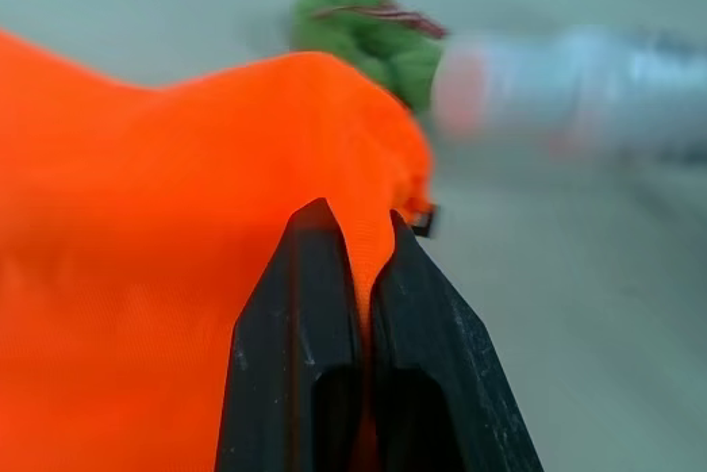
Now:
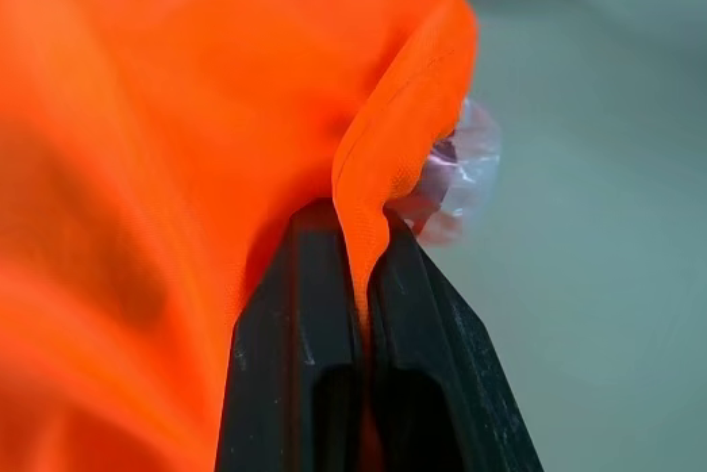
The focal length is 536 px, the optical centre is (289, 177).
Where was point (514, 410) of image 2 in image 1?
on the gripper
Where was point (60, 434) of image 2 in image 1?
out of view
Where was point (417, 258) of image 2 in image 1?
on the gripper
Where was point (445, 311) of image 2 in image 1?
on the gripper
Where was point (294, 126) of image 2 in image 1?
hidden
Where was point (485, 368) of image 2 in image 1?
on the gripper
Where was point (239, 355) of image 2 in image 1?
on the gripper
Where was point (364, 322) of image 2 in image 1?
on the gripper
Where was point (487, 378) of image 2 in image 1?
on the gripper
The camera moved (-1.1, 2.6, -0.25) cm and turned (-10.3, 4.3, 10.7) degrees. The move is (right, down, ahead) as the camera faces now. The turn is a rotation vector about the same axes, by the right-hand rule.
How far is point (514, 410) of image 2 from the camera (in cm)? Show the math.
Same point in image 1: it moves with the camera, so can't triangulate
Depth by eye ≈ 5.8 cm
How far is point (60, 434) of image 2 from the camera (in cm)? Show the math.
Same point in image 1: out of view, so can't triangulate
Depth by eye ≈ 9.8 cm
